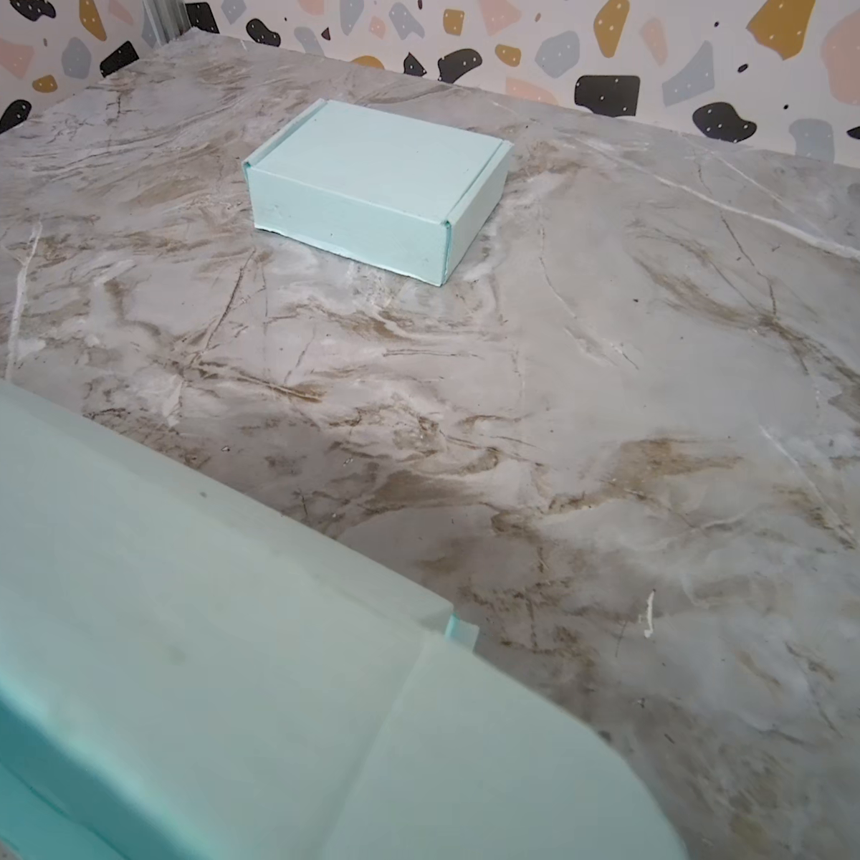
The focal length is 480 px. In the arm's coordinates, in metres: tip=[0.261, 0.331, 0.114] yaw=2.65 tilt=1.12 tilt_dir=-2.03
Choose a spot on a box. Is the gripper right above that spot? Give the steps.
Box: pixel (379, 186)
Going straight down, the gripper lands at: (396, 755)
Error right in the image ≈ 0.000 m
Error up in the image ≈ 0.280 m
Image right, in the arm's axes = (cos(yaw), sin(yaw)) = (cos(2.65), sin(2.65)) = (-0.882, 0.472)
Image up, in the arm's axes = (-sin(yaw), cos(yaw)) = (-0.472, -0.882)
Move = error right × image right + error up × image up = 0.000 × (-0.882, 0.472) + 0.280 × (-0.472, -0.882) = (-0.132, -0.247) m
Goal = tip + move = (0.261, 0.331) + (-0.132, -0.247) = (0.129, 0.084) m
Distance to move = √((-0.132)² + (-0.247)²) = 0.280 m
Lined up (within 0.02 m)? 0.280 ≥ 0.02, so no
